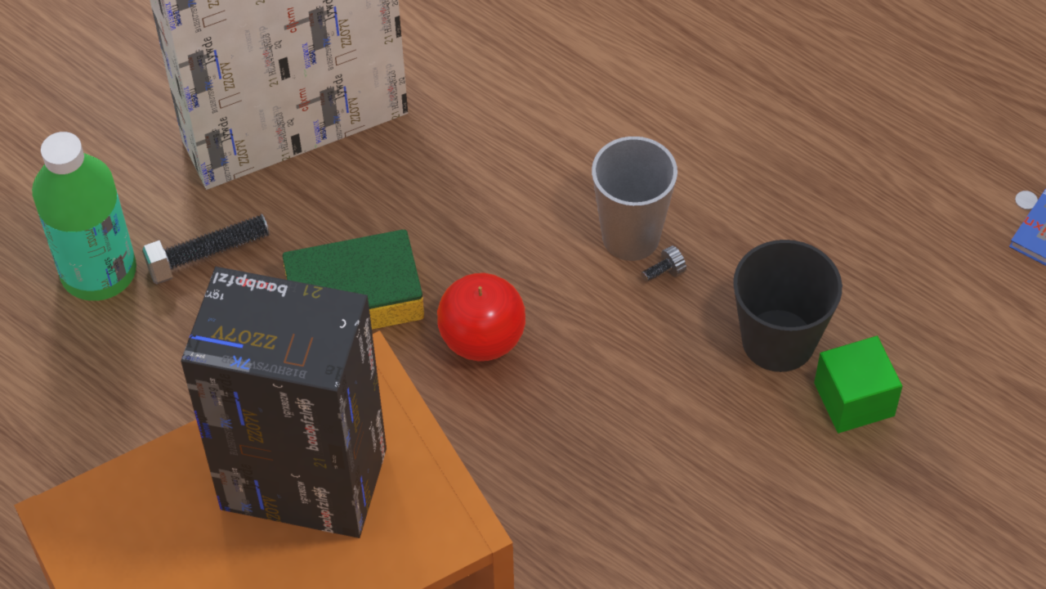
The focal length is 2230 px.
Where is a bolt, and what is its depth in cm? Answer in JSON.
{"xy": [201, 247], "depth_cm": 179.6}
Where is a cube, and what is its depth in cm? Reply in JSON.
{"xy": [857, 384], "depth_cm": 169.1}
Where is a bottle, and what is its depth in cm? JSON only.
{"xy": [82, 220], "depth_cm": 170.4}
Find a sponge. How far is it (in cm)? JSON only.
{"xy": [365, 273], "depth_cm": 176.3}
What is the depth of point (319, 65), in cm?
179.1
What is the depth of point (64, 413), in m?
1.74
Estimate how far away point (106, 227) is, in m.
1.73
